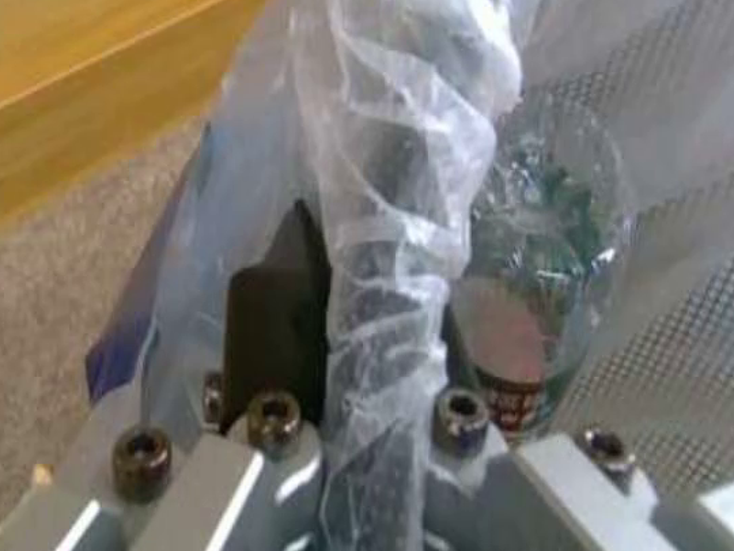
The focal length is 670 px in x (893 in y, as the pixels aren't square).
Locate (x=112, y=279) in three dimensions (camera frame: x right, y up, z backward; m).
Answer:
(-0.179, -0.002, -0.447)

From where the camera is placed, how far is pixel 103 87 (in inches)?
16.69

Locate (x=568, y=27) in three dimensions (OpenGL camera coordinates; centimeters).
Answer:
(4.5, 4.2, -16.0)

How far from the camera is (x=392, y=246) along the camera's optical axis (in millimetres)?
106

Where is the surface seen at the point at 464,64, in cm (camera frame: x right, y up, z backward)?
(1.5, 2.6, -11.2)

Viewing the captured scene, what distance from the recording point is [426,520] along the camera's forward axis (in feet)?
0.336

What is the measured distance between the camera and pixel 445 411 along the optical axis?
0.103m

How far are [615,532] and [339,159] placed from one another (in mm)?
58

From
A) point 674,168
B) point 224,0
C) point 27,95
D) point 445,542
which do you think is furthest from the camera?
point 224,0

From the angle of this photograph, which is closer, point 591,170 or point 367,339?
point 367,339

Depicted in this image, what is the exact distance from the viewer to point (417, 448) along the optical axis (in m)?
0.101

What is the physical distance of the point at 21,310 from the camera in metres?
0.411

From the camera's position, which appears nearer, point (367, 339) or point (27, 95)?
point (367, 339)

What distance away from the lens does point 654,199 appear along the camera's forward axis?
0.668ft

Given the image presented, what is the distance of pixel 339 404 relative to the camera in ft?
0.336

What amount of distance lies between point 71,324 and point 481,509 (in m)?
0.387

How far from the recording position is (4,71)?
0.372 meters

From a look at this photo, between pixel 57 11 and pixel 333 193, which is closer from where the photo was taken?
pixel 333 193

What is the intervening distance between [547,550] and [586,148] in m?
0.126

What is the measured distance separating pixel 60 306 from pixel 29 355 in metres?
0.033

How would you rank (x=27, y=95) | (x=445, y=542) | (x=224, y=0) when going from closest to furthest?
(x=445, y=542), (x=27, y=95), (x=224, y=0)

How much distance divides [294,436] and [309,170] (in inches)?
1.55
